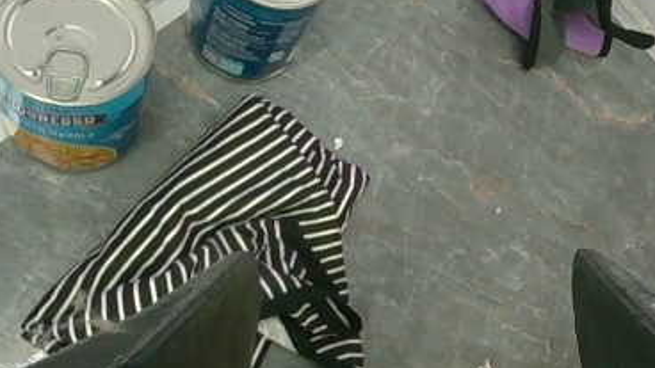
In the gripper's forward direction, the gap from the tips to the can near (66, 31) measures 21.5 cm.
The TCP must translate sideways to align with the can near (66, 31), by 18.6 cm left.
